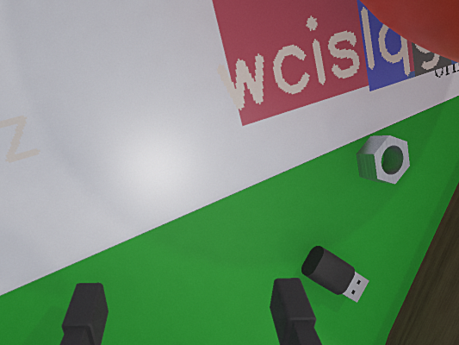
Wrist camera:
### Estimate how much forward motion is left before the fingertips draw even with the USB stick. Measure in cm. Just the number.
2.7

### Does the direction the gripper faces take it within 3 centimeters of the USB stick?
No.

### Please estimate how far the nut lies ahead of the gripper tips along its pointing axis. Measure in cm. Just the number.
5.9

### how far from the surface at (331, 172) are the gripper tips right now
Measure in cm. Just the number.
8.6

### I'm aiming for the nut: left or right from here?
right

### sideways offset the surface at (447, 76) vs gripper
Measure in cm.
right: 12.9

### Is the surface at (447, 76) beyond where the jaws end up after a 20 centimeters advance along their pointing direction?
No.

